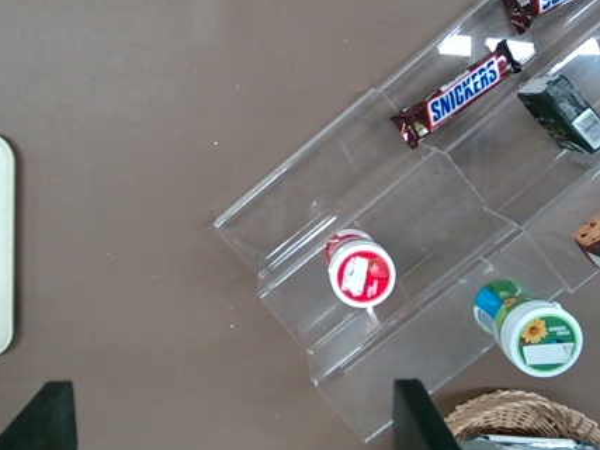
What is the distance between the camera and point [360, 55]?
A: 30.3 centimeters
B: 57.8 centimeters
B
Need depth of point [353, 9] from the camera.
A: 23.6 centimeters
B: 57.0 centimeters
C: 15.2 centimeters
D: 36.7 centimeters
B
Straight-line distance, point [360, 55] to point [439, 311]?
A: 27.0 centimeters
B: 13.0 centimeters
A
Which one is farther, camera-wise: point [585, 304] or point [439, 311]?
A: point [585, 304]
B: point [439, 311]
A
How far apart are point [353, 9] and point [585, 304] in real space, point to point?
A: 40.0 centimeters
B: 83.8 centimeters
A
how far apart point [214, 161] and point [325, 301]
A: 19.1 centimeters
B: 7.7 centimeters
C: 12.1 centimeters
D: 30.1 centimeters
A
